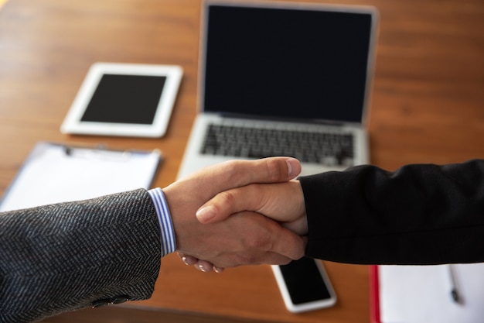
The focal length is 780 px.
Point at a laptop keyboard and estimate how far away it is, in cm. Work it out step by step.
Position in the image: (279, 144)
Edges: (205, 138), (352, 150)
Apparent span = √((352 − 205)² + (150 − 138)²) = 147 px
Physical span ≈ 24.1 cm
Depth = focal length × physical span ÷ apparent span = 780 × 24.1 ÷ 147 = 127.9 cm
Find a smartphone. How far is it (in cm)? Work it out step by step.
Position in the image: (305, 285)
Edges: (271, 266), (333, 304)
Apparent span = √((333 − 271)² + (304 − 266)²) = 73 px
Physical span ≈ 10.3 cm
Depth = focal length × physical span ÷ apparent span = 780 × 10.3 ÷ 73 = 110.1 cm
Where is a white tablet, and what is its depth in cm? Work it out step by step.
Position in the image: (124, 100)
Edges: (66, 115), (178, 86)
Apparent span = √((178 − 66)² + (115 − 86)²) = 116 px
Physical span ≈ 20.2 cm
Depth = focal length × physical span ÷ apparent span = 780 × 20.2 ÷ 116 = 135.8 cm
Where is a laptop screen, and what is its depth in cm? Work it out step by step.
Position in the image: (287, 62)
Edges: (205, 59), (369, 65)
Apparent span = √((369 − 205)² + (65 − 59)²) = 164 px
Physical span ≈ 26.9 cm
Depth = focal length × physical span ÷ apparent span = 780 × 26.9 ÷ 164 = 127.9 cm
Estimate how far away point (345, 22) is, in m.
1.25
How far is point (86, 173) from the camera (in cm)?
124.9
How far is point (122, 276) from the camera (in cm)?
105.6
